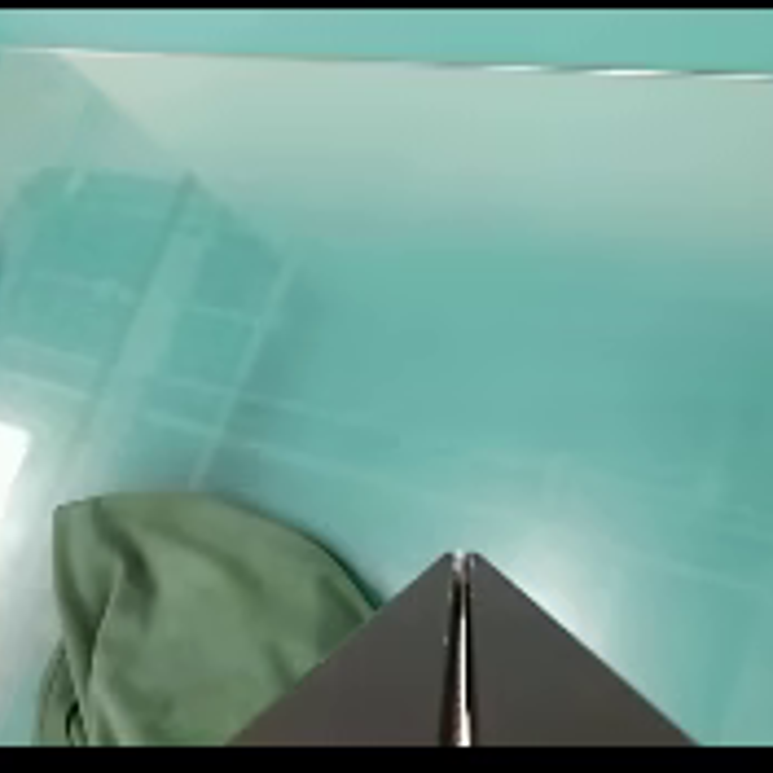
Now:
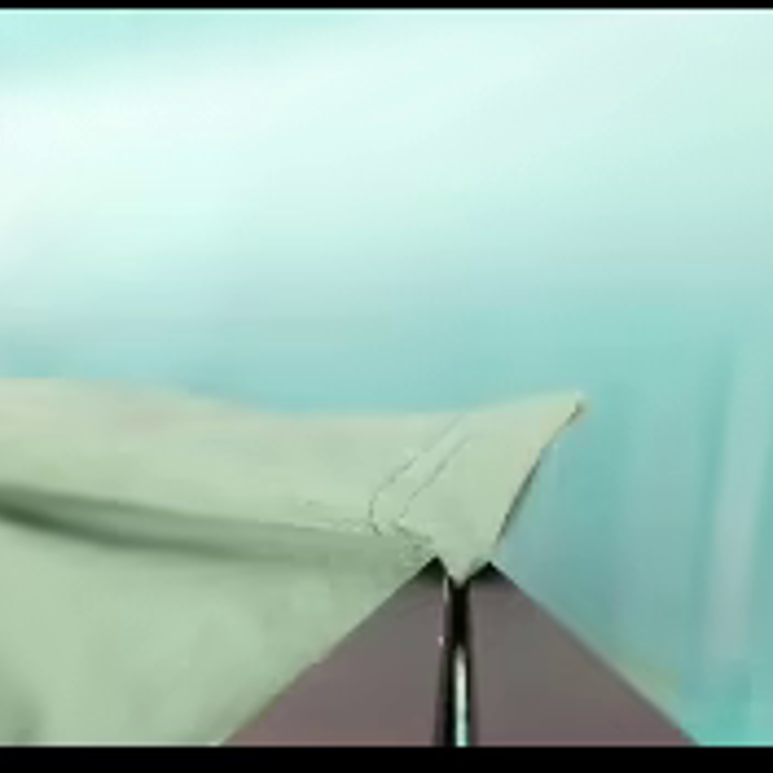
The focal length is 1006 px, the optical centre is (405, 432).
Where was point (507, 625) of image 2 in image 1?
on the gripper
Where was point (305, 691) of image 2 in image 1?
on the gripper
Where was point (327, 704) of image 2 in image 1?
on the gripper
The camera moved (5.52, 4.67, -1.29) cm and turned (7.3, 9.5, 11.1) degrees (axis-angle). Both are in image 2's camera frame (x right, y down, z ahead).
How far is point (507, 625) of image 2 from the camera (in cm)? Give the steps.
In image 1: it moves with the camera, so can't triangulate
Depth ≈ 13.7 cm
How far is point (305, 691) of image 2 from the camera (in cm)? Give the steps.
In image 1: it moves with the camera, so can't triangulate
Depth ≈ 11.5 cm
